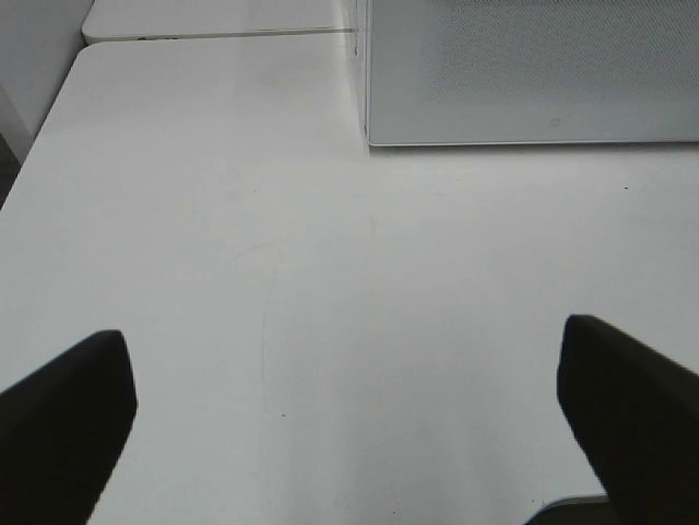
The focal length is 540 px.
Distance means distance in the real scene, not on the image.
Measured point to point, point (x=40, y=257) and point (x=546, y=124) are 46.9 cm apart.
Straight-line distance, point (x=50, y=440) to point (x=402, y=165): 45.7 cm.
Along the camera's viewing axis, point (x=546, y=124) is 51.3 cm out.
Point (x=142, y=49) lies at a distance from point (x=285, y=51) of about 17.9 cm.
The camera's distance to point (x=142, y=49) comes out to 67.5 cm.
